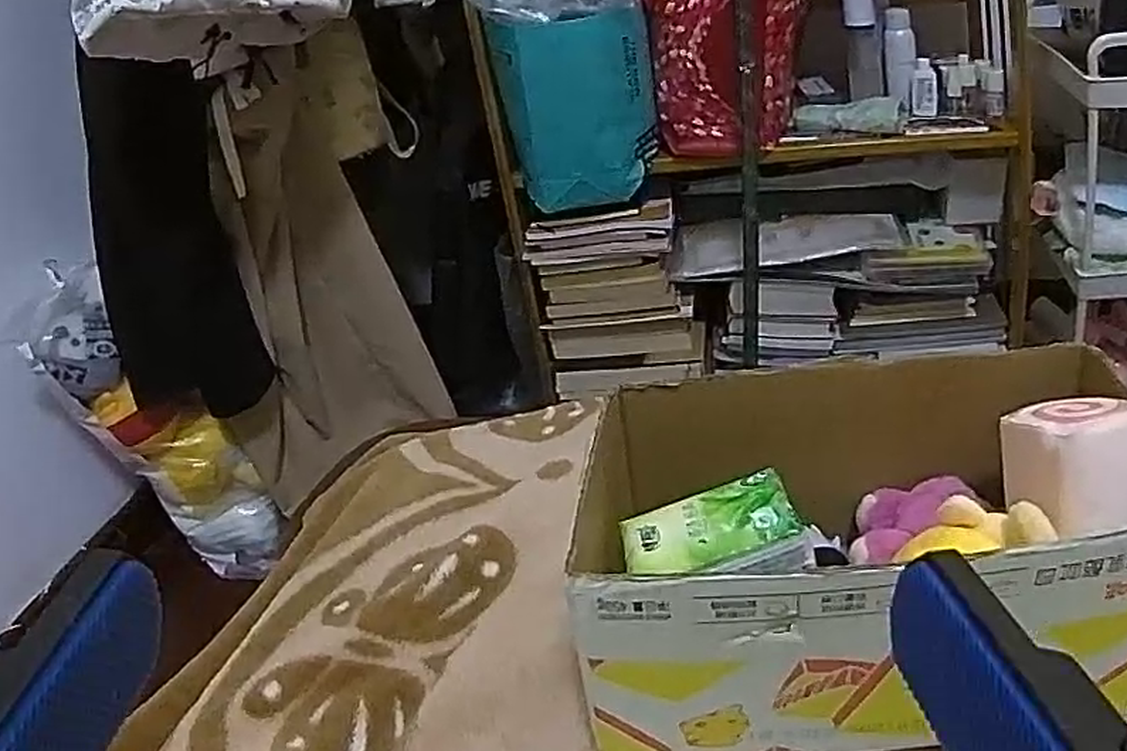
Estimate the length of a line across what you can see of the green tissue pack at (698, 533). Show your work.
Physical size ≈ 7.3 cm
Edges: (624, 560), (791, 501)
Size in pixels = sqrt((791 - 624)^2 + (560 - 501)^2) = 177 px
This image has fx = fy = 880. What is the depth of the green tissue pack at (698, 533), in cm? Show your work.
Distance = focal length * physical size / size in pixels = 880 * 7.3 / 177 = 36.3 cm
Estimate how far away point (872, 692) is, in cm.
28.8
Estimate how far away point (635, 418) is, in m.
0.418
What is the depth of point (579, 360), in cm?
120.2
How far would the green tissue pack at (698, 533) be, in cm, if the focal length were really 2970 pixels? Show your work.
Distance = focal length * physical size / size in pixels = 2970 * 7.3 / 177 = 122.5 cm
